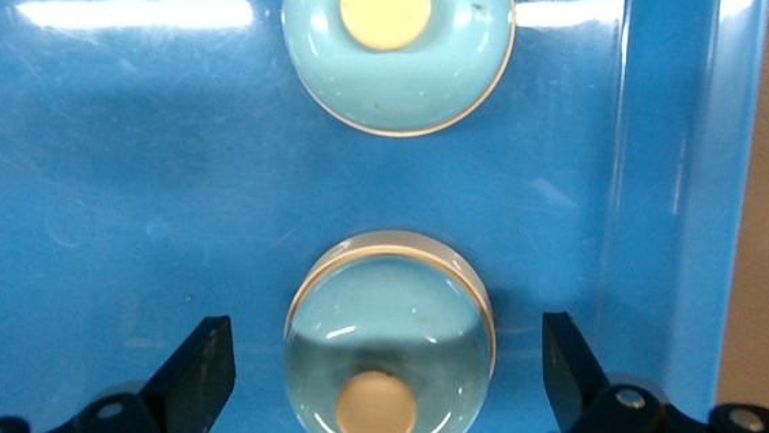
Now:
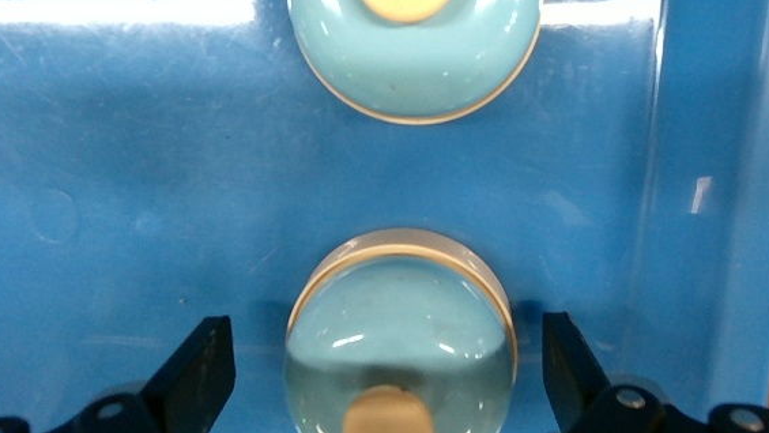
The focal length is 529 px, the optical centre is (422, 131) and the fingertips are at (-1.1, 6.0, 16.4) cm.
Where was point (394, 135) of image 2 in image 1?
[382, 145]
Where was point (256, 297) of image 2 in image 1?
[258, 295]
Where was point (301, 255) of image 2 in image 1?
[299, 256]
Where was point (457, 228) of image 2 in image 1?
[441, 229]
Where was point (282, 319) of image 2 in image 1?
[281, 315]
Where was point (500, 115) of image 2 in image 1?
[478, 125]
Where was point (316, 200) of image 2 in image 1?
[312, 205]
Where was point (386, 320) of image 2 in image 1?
[375, 314]
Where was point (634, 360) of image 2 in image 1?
[601, 345]
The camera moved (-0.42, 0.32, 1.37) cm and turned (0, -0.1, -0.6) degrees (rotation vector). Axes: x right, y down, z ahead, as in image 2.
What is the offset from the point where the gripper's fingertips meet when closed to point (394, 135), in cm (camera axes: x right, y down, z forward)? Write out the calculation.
Same point in image 1: (382, 145)
Lens distortion: small
Without the rotation = (382, 145) rotated by (0, 0.1, 0.6) degrees = (383, 145)
Parallax in x = 383 − 394 = -11 px
Pixels from centre = 383 − 422 = -39 px
Depth = (focal length × move right − pixels from centre × move ahead) ÷ parallax = (529 × (-0.42) − (-39) × 1.37) ÷ (-11) = (-222.18 − (-53.43)) ÷ (-11) = -168.75 ÷ (-11) = 15.3 cm
Right of the camera = (x − centre x) × depth ÷ focal length = (394 − 422) × 15.3 ÷ 529 = -0.8 cm
Down from the camera = (y − centre y) × depth ÷ focal length = (135 − 131) × 15.3 ÷ 529 = 0.1 cm
From the fingertips = (right, down, depth) − fingertips = (-0.8, 0.1, 15.3) − (-1.1, 6.0, 16.4) = (0.3, -5.9, -1.1) cm
Between the fingers? no
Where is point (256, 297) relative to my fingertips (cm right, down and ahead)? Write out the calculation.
Same point in image 1: (258, 295)
Lens distortion: small
Without the rotation = (258, 295) rotated by (0, 0.1, 0.6) degrees = (257, 293)
Parallax in y = 293 − 297 = -4 px, too small to triangulate
Depth by eye ≈ 15.5 cm
Right of the camera = (x − centre x) × depth ÷ focal length = (256 − 422) × 15.5 ÷ 529 = -4.9 cm
Down from the camera = (y − centre y) × depth ÷ focal length = (297 − 131) × 15.5 ÷ 529 = 4.9 cm
From the fingertips = (right, down, depth) − fingertips = (-4.9, 4.9, 15.5) − (-1.1, 6.0, 16.4) = (-3.8, -1.1, -0.9) cm
Between the fingers? maybe
